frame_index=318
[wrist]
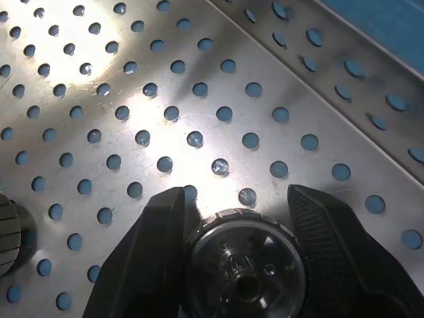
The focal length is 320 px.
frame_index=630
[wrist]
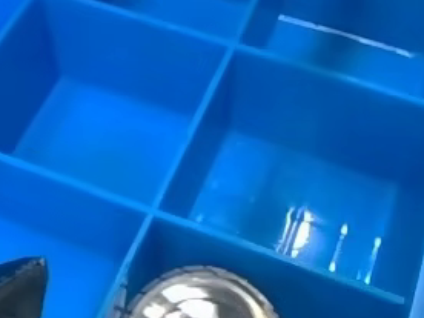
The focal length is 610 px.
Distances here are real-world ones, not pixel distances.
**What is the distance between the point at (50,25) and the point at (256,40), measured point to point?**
5.6 cm

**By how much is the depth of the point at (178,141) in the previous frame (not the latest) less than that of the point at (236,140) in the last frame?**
4.5 cm

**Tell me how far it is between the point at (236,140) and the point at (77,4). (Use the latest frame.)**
5.5 cm

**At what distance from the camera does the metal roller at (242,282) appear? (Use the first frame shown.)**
8.4 cm

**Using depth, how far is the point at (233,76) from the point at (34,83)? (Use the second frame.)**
5.6 cm

